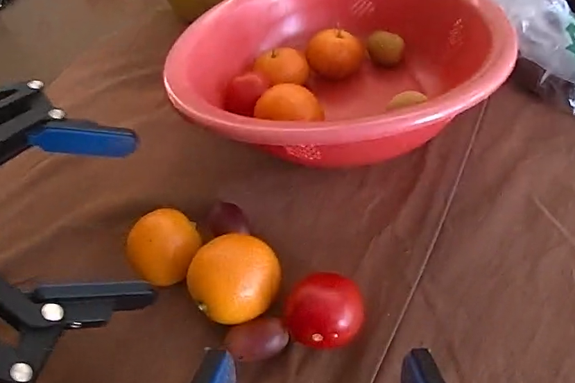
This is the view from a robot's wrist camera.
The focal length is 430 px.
**Seen in the photo, is the red tomato @ (324, 309) positioned left or right of the red bowl @ (459, 56)?
(A) left
(B) right**
A

**Moving the red bowl @ (459, 56) so it sits at the red tomato @ (324, 309): farther from the camera, or closer to the camera?
(A) farther
(B) closer**
B

**Regarding the picture, is the large orange @ (236, 272) down or up from the red bowl @ (459, 56)?
(A) down
(B) up**
A

**in the photo, does the red bowl @ (459, 56) have to go down or up to get to the red tomato @ (324, 309)?
(A) down
(B) up**
A

**The red tomato @ (324, 309) is where the large orange @ (236, 272) has to end up. Which way does it move, left or right?
(A) right
(B) left**
A

